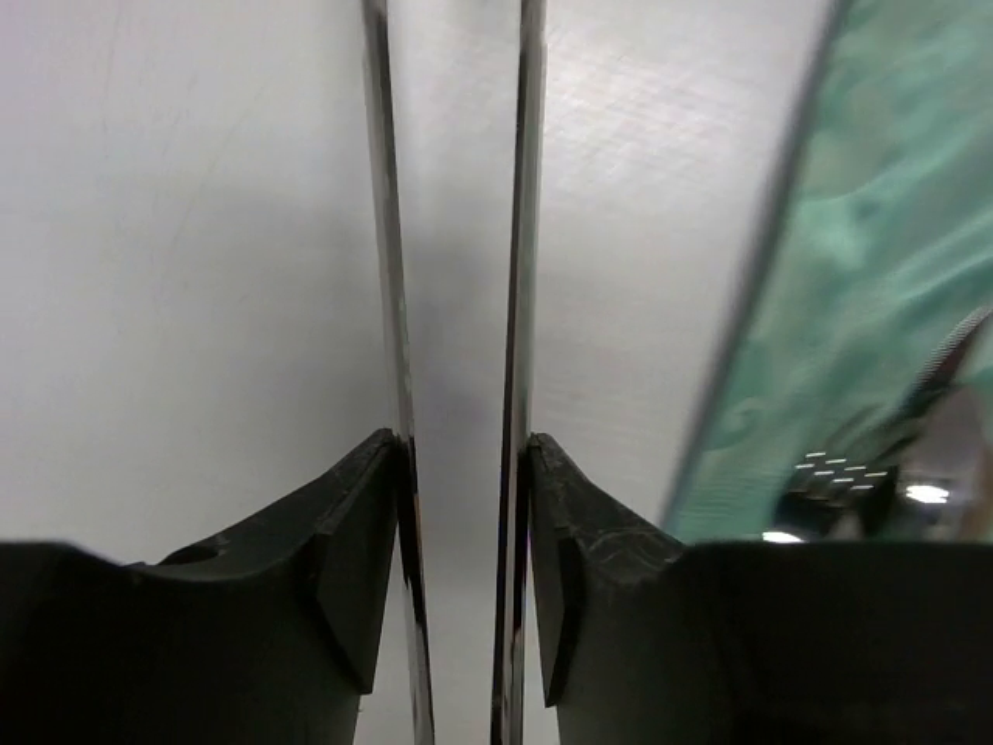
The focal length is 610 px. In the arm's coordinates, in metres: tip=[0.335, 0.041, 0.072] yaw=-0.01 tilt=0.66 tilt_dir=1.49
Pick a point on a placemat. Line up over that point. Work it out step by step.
Placemat: at (869, 280)
Going straight down, the gripper lands at: (460, 392)
Gap right in the picture ≈ 0.127 m
Gap up in the picture ≈ 0.037 m
Picture right, in the arm's axes = (cos(yaw), sin(yaw)) = (cos(-0.01), sin(-0.01)) = (1.000, -0.010)
Picture up, in the arm's axes = (-sin(yaw), cos(yaw)) = (0.010, 1.000)
Move = gap right · picture right + gap up · picture up = 0.127 · (1.000, -0.010) + 0.037 · (0.010, 1.000) = (0.127, 0.036) m
New position = tip + move = (0.335, 0.041) + (0.127, 0.036) = (0.462, 0.077) m
Length of the move = √(0.127² + 0.036²) = 0.132 m
Lined up before the move (within 0.02 m)? 0.132 ≥ 0.02, so no
